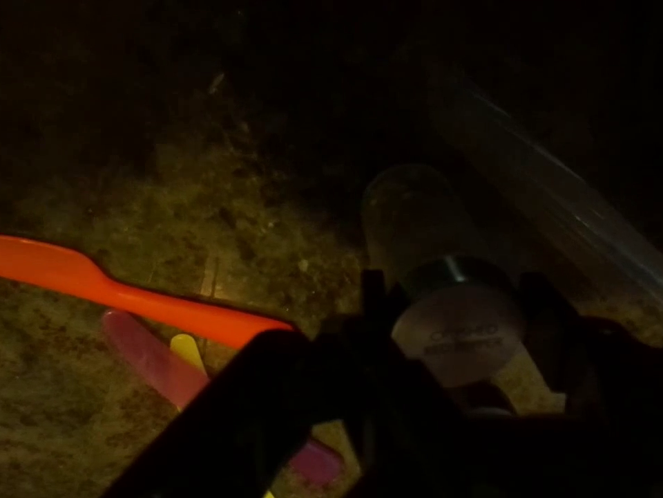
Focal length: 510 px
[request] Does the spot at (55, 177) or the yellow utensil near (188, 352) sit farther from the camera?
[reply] the yellow utensil near (188, 352)
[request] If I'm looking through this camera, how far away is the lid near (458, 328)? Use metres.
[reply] ~0.150 metres
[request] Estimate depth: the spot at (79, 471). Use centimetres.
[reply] ~29.9 centimetres
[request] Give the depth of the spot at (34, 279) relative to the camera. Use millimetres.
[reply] ~235 millimetres
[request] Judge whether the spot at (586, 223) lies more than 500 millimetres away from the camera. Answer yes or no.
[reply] no
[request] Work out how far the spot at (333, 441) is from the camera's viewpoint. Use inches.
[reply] ~12.6 inches
